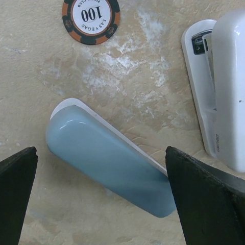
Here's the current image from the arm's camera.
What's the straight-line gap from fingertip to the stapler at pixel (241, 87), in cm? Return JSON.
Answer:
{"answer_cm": 9.6}
